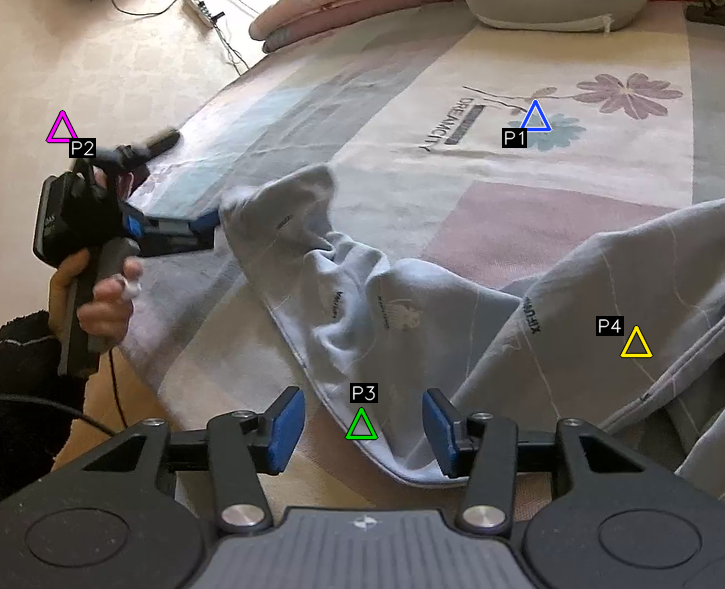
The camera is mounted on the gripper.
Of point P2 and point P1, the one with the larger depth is point P2.
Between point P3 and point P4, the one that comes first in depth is point P4.
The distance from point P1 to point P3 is thirty-one centimetres.
